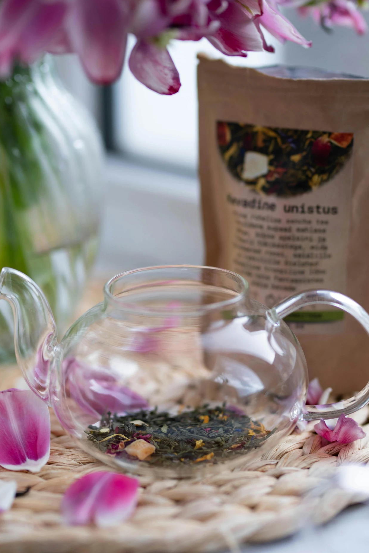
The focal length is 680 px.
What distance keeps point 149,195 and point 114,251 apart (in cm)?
10

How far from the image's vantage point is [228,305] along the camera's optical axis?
39 cm

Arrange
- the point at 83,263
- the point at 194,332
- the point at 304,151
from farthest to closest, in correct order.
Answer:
the point at 83,263 → the point at 304,151 → the point at 194,332

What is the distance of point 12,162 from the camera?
1.65ft

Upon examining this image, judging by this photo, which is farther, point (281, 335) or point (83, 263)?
point (83, 263)

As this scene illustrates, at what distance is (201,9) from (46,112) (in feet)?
0.87

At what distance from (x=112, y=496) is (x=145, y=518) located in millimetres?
22

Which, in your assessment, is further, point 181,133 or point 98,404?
point 181,133

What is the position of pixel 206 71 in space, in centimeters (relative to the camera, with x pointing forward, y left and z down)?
(49, -2, -15)

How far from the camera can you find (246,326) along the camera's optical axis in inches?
16.0

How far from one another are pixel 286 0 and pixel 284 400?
0.93 ft

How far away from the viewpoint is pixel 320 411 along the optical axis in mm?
416

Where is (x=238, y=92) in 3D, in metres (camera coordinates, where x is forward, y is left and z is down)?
(0.47, -0.04, -0.13)

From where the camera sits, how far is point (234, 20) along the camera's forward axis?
1.18 feet

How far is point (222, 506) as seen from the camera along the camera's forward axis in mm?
361

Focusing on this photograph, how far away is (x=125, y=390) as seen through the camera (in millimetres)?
456

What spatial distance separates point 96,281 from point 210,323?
14.1 inches

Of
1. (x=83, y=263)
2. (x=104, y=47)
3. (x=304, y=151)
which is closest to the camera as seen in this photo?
(x=104, y=47)

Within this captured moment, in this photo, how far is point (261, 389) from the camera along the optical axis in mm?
417

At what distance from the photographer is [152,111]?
889 millimetres

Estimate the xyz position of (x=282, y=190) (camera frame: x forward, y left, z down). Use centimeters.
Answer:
(48, -7, -6)

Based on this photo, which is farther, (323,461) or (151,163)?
(151,163)

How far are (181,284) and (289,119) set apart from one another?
13 cm
